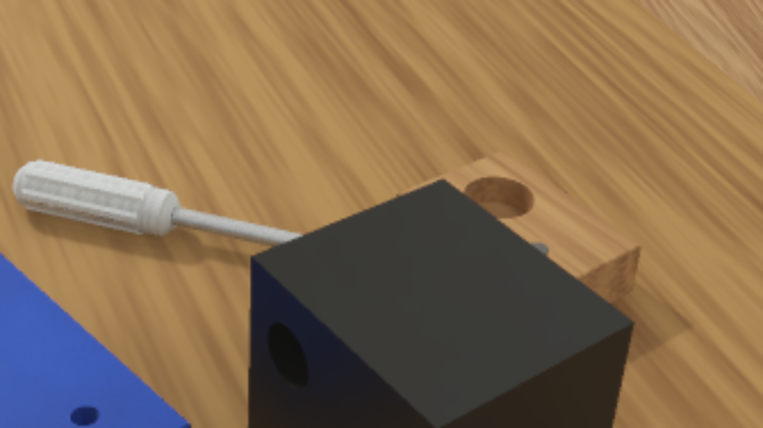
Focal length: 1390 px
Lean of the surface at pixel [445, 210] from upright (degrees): 90
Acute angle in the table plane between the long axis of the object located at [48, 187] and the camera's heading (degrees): 77
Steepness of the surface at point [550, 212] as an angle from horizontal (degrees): 0
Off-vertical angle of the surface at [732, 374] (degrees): 90
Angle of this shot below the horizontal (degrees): 36
